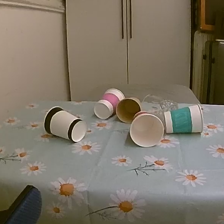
Looking through the camera, the daisy-print cloth at pixel (121, 187) is about 15 inches away.
The z-distance from the camera to the teal-banded cup at pixel (183, 119) is 22 inches.
